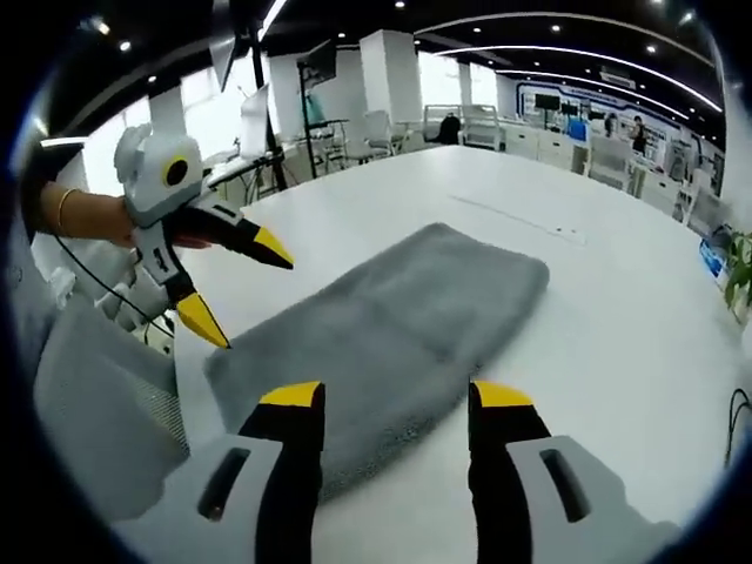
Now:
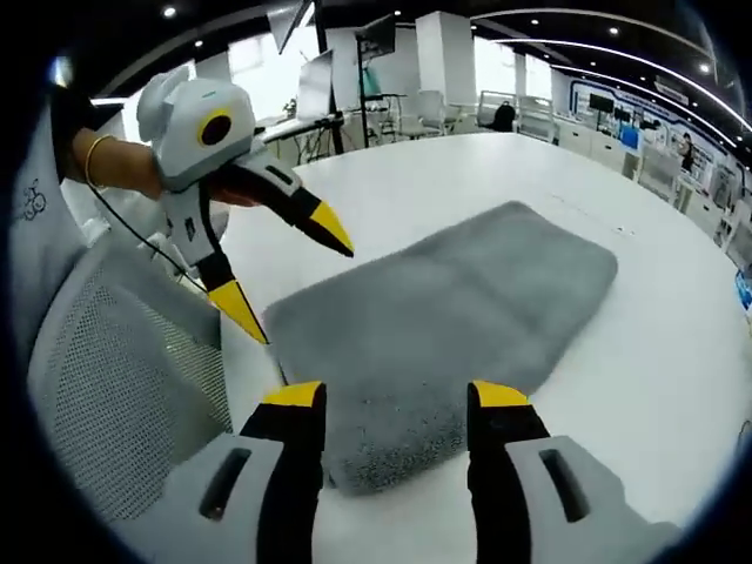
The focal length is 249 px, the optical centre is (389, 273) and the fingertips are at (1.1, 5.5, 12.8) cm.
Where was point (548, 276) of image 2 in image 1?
[466, 298]
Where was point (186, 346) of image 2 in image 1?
[149, 392]
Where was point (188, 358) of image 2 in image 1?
[152, 403]
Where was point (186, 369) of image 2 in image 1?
[151, 411]
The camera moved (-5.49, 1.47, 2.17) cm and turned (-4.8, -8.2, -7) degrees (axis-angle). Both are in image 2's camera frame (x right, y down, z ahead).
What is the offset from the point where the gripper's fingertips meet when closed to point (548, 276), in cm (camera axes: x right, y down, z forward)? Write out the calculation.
Same point in image 1: (466, 298)
Lens distortion: too large to triangulate
Estimated depth ~ 23.5 cm
Right of the camera ~ 17.5 cm
Down from the camera ~ 0.4 cm
From the fingertips = (right, down, depth) - fingertips = (17.5, 0.4, 23.5) - (1.1, 5.5, 12.8) = (16.4, -5.1, 10.7) cm
Between the fingers? no
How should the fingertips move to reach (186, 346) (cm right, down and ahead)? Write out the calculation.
Same point in image 1: (149, 392)
Lens distortion: too large to triangulate
Estimated depth ~ 18.5 cm
Right of the camera ~ -21.2 cm
Down from the camera ~ 7.6 cm
From the fingertips = (right, down, depth) - fingertips = (-21.2, 7.6, 18.5) - (1.1, 5.5, 12.8) = (-22.3, 2.1, 5.7) cm
Between the fingers? no
